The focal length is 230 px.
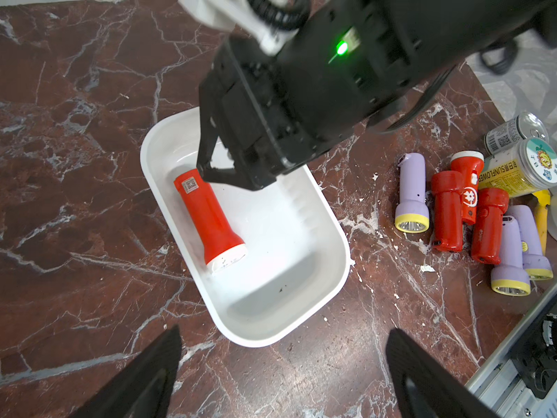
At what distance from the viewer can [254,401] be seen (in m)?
0.266

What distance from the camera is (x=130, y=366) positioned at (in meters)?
0.073

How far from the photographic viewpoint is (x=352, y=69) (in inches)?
4.09

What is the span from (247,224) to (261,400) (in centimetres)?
19.0

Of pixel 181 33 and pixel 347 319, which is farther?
pixel 181 33

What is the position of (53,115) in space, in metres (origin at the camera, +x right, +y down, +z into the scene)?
(-0.273, -0.106, 0.289)

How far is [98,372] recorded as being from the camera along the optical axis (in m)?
0.239

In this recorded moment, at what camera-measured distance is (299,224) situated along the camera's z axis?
32.9cm

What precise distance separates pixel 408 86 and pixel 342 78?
0.099 feet

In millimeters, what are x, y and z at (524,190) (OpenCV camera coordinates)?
(425, -30, 394)

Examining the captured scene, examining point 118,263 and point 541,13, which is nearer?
point 541,13

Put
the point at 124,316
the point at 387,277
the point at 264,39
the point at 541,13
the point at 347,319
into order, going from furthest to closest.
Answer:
the point at 387,277 > the point at 347,319 > the point at 124,316 > the point at 264,39 > the point at 541,13

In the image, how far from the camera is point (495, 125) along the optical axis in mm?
512

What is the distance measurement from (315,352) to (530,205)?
0.514 m

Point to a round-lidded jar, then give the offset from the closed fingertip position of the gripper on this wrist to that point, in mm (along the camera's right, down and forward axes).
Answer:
(522, 170), offset (400, -110, 281)

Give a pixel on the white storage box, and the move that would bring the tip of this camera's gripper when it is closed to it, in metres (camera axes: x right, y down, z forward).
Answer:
(276, 289), offset (-0.005, 0.046, 0.206)

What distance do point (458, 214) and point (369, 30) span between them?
37.8cm

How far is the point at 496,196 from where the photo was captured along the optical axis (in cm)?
39.6

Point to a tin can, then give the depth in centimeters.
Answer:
(515,132), 43.4 centimeters

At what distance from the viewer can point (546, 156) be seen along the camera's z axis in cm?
38.2
